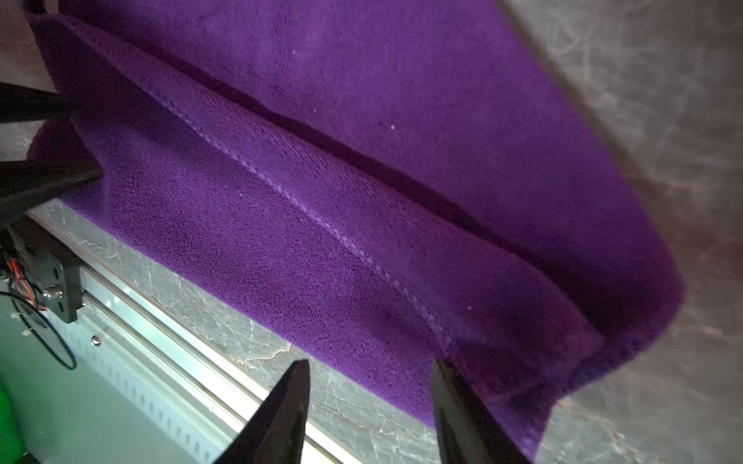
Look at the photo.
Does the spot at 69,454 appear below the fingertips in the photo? yes
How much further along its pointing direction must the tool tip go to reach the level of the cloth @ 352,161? 42 millimeters
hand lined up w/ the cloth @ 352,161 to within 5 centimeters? no
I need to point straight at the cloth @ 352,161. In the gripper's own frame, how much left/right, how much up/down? 7 millimeters to the left and 64 millimeters up
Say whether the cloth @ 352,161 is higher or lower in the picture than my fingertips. higher
